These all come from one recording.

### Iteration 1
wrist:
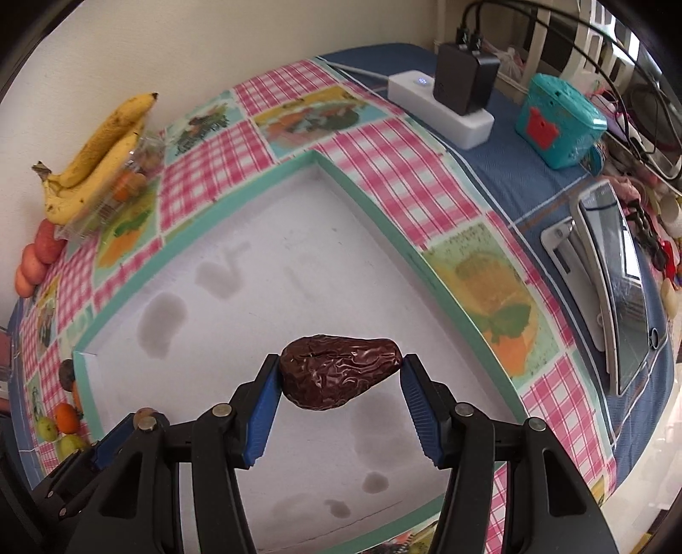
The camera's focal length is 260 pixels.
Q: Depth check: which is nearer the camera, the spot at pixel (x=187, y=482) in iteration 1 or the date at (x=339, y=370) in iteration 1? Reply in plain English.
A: The date at (x=339, y=370) in iteration 1, by the look of it.

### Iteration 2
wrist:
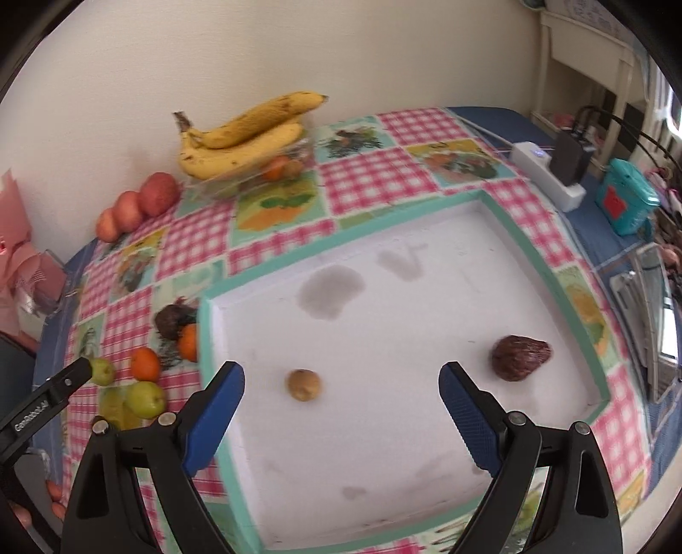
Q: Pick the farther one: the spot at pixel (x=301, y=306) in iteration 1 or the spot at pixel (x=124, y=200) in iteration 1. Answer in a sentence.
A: The spot at pixel (x=124, y=200) in iteration 1 is the more distant one.
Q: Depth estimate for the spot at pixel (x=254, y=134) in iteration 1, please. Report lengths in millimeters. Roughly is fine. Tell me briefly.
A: Around 224 millimetres.

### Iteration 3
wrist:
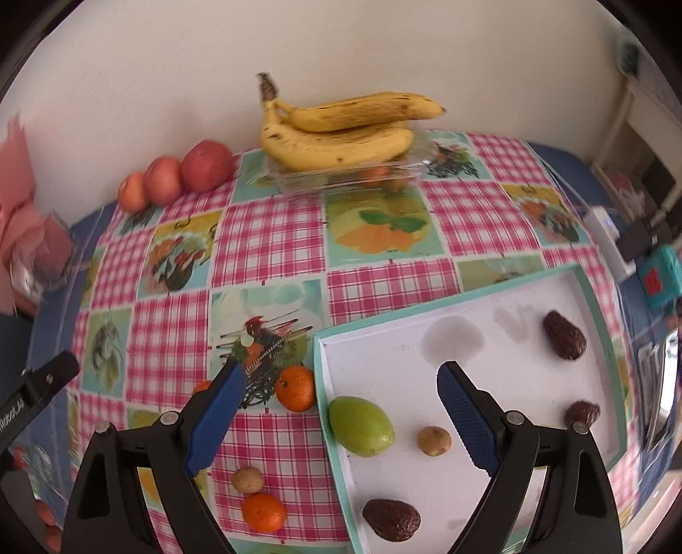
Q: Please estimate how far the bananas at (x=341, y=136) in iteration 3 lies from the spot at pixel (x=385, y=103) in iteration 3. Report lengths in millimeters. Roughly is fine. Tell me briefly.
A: About 63 millimetres, straight-line.

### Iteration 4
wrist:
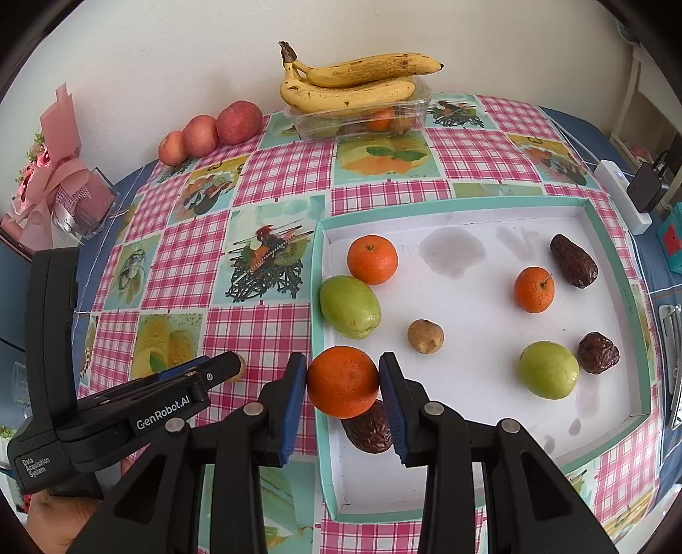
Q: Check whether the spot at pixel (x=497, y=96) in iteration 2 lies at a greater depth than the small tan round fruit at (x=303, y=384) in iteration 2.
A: yes
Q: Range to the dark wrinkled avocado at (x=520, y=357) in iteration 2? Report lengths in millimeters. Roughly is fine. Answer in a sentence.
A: Its depth is about 140 millimetres.

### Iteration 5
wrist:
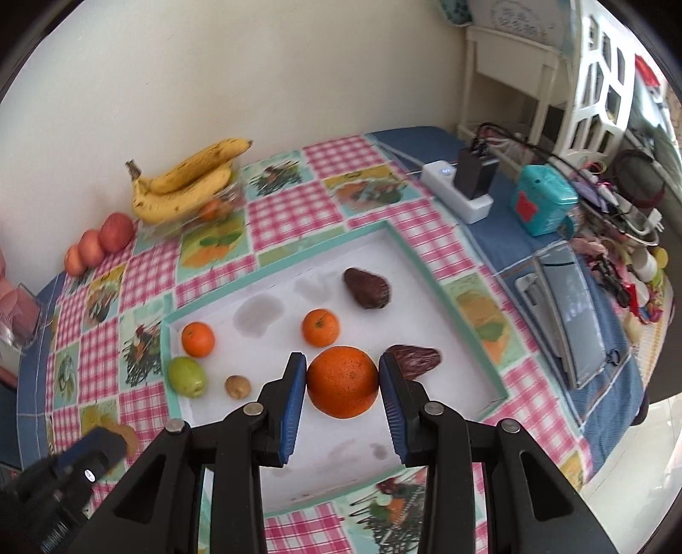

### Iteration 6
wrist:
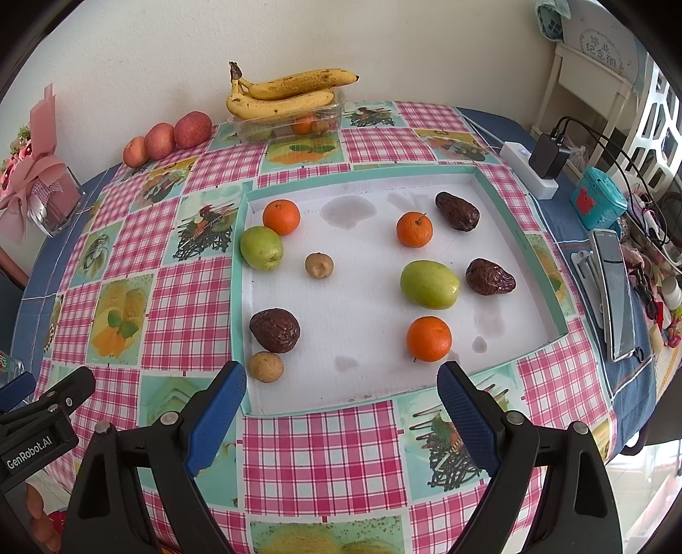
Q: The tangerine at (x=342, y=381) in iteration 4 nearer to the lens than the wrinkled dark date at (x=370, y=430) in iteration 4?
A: yes
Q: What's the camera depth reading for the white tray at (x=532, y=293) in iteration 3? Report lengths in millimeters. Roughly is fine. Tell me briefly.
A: Close to 214 millimetres.
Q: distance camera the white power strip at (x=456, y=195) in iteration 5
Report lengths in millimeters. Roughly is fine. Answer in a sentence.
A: I'd say 315 millimetres.
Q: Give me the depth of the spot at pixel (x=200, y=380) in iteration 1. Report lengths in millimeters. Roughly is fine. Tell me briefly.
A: Approximately 155 millimetres.
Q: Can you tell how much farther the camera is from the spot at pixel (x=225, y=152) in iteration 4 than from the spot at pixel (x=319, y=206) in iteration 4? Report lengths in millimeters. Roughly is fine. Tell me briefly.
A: Roughly 105 millimetres farther from the camera.
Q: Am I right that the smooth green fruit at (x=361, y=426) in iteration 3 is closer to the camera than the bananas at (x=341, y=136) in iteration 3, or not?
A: yes
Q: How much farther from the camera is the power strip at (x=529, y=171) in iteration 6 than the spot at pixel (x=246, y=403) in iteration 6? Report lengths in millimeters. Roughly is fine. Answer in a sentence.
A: My estimate is 111 millimetres.
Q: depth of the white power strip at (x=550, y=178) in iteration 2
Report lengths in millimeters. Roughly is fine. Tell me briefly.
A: About 221 millimetres.
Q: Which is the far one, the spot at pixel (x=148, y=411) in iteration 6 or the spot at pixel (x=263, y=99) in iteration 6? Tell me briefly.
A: The spot at pixel (x=263, y=99) in iteration 6, by depth.
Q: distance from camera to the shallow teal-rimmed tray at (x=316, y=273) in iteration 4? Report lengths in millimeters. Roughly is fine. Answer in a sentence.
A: The shallow teal-rimmed tray at (x=316, y=273) in iteration 4 sits about 201 millimetres away.
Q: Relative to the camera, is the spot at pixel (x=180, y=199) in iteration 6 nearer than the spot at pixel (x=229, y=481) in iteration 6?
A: no
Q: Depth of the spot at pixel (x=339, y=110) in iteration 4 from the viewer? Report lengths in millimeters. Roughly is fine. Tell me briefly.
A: Depth: 243 millimetres.
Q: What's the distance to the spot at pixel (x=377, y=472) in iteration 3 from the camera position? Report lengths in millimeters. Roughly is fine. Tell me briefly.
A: About 167 millimetres.
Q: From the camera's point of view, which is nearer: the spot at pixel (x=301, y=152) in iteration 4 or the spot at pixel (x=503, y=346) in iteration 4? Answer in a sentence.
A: The spot at pixel (x=503, y=346) in iteration 4 sits closer.
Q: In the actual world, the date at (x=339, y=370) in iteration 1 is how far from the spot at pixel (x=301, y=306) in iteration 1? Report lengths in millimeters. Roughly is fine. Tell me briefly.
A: Around 69 millimetres, point to point.
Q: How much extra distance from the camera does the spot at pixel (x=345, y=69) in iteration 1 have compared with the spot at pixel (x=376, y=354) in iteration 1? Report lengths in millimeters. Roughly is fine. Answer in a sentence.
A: It's 150 millimetres farther away.
